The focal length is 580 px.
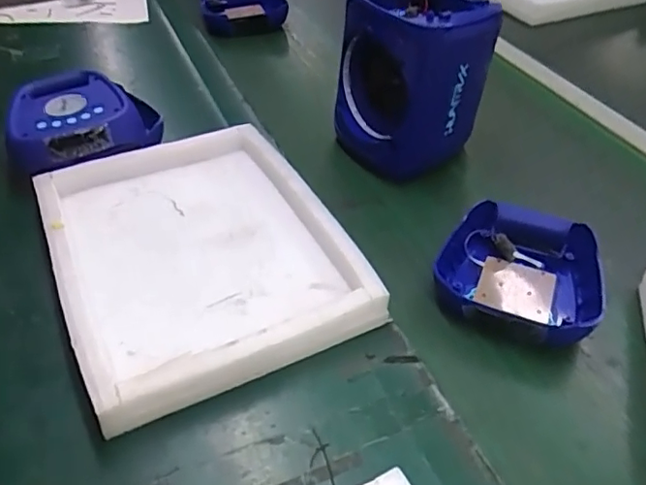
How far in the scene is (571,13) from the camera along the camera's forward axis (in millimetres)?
1301

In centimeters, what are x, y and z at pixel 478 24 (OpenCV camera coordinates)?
(19.0, -26.5, 69.5)

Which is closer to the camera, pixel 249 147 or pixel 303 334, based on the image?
pixel 303 334

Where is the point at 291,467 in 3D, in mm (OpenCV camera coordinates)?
(-26, 184, 483)

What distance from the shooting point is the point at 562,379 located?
1.874 feet

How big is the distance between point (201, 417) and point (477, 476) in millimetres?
240

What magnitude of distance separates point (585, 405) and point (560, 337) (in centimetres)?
6.6

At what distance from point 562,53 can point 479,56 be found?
729 millimetres

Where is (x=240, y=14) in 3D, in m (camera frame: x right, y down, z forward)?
(-0.164, -0.453, 1.127)

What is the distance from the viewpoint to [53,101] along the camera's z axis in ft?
2.382

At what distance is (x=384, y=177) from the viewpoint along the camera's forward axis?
778mm

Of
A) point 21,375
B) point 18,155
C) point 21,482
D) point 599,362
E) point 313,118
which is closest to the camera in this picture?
point 21,482

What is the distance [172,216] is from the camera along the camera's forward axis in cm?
67.6

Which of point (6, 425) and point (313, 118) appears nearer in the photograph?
point (6, 425)

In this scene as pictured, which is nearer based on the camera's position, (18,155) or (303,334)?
(303,334)

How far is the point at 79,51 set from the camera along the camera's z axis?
1.005 metres

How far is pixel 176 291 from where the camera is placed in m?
0.585

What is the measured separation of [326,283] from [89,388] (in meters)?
0.244

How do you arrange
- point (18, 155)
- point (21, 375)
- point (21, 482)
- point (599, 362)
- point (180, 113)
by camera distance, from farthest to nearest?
point (180, 113)
point (18, 155)
point (599, 362)
point (21, 375)
point (21, 482)

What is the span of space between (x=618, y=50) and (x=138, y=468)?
1.337 meters

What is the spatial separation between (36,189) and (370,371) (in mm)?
438

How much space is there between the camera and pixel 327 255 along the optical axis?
2.055 ft

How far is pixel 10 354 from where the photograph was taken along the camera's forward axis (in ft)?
1.793
